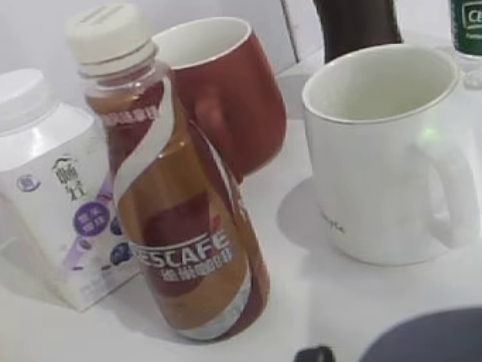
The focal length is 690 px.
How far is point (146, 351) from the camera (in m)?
0.351
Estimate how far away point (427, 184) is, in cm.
33.3
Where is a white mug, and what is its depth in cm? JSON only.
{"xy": [386, 153], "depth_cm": 32.4}
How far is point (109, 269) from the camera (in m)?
0.388
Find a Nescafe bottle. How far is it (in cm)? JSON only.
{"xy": [174, 202], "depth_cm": 30.2}
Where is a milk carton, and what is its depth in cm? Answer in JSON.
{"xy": [47, 188], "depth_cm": 34.9}
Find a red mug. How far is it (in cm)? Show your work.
Position in the image: (224, 88)
Endpoints: (194, 22), (269, 163)
Apparent span = sqrt((269 - 194)^2 + (163 - 22)^2) = 160 px
Physical span: about 10.8 cm
Distance from the camera = focal length * physical span / apparent span = 690 * 10.8 / 160 = 46.6 cm
